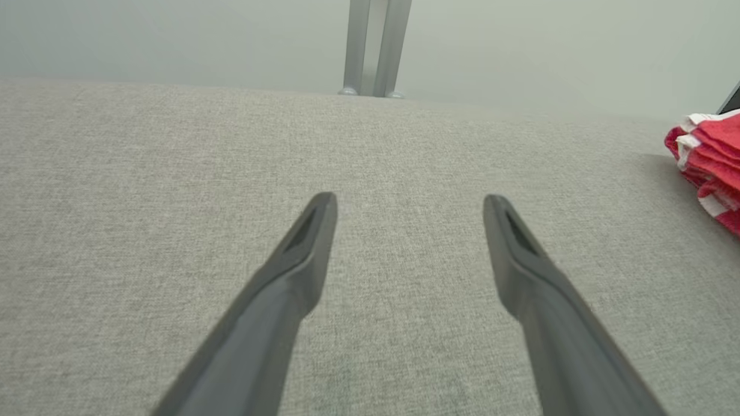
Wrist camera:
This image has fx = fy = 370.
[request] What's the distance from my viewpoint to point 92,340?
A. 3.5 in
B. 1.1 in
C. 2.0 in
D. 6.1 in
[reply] D
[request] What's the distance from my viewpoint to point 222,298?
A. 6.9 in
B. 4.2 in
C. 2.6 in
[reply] A
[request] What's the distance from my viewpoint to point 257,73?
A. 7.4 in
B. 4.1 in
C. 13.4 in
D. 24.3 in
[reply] D
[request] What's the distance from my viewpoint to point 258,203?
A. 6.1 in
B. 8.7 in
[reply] B
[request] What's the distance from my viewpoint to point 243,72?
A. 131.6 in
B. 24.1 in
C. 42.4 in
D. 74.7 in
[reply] B
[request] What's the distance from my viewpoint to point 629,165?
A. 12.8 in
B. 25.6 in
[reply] A
